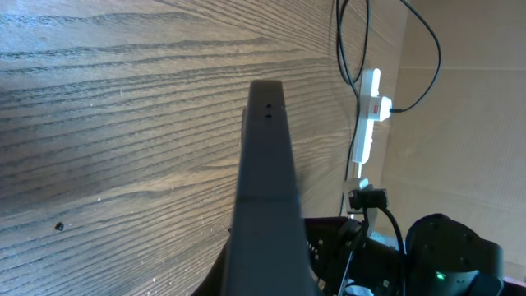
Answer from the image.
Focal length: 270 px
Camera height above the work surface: 7 inches
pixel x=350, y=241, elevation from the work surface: 4 inches
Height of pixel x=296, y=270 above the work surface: 6 inches
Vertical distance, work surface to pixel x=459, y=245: 8 inches
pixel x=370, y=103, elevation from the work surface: 1 inch
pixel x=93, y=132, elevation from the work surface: 0 inches
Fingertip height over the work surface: 5 inches
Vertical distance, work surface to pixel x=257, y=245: 6 inches
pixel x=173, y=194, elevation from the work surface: 0 inches
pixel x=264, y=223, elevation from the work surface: 6 inches
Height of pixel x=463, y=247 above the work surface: 8 inches
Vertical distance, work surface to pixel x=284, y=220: 6 inches
